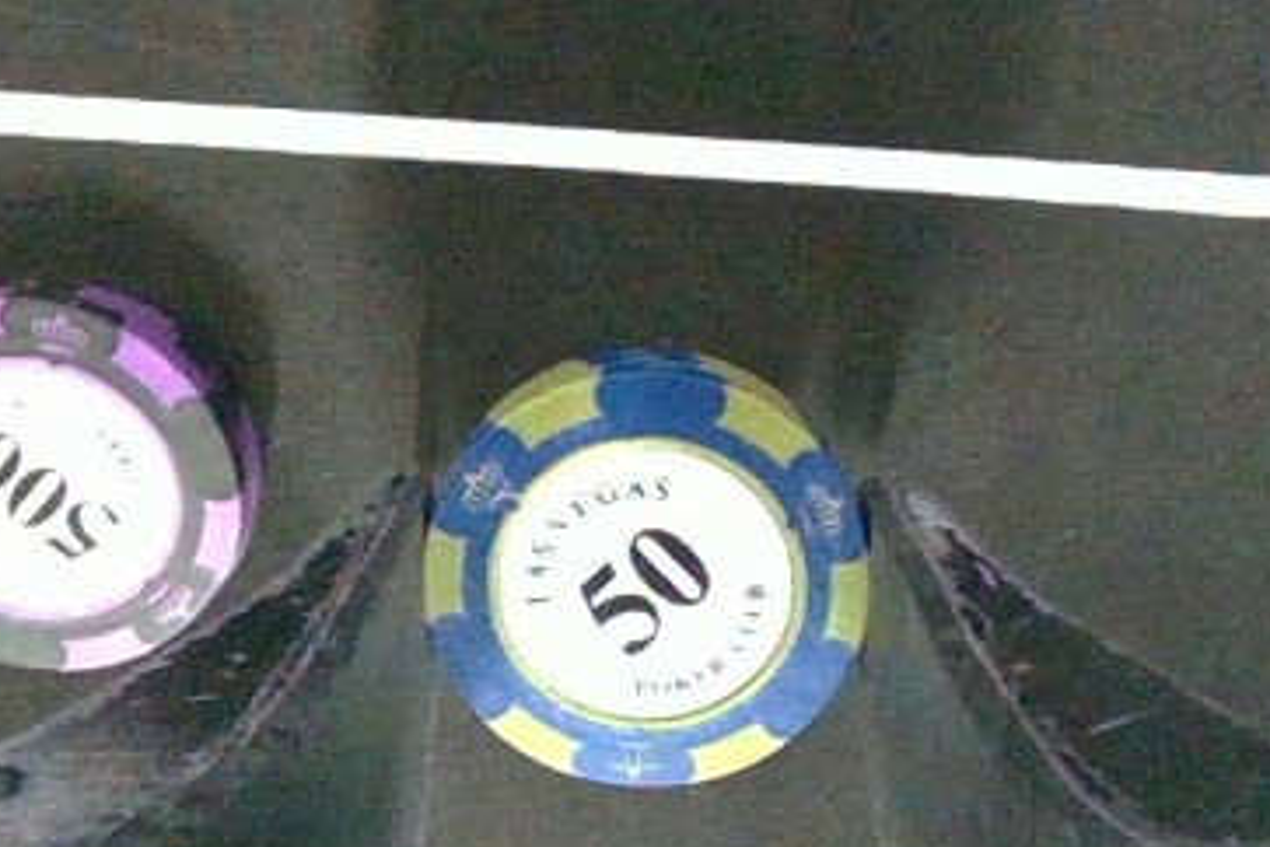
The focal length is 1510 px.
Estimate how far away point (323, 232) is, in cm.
14.8
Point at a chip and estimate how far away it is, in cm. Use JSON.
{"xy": [648, 540], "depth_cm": 13.3}
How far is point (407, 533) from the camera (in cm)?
13.0
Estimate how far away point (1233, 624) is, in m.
0.165
